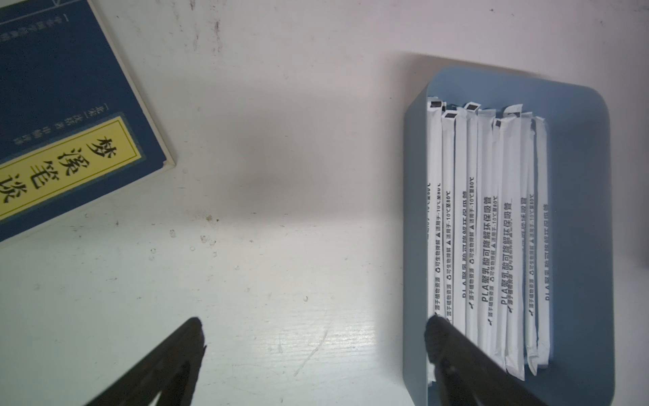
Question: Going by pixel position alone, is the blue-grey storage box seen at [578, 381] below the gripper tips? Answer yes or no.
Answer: yes

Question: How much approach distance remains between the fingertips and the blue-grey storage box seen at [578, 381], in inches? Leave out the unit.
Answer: 2.2

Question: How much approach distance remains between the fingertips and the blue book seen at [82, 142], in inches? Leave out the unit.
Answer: 3.5

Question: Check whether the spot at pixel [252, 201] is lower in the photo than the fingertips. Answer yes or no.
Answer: no

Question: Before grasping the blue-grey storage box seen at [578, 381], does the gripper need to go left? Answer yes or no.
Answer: no

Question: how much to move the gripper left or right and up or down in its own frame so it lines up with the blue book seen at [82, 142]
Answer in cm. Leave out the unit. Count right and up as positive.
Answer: (-16.0, 5.2)

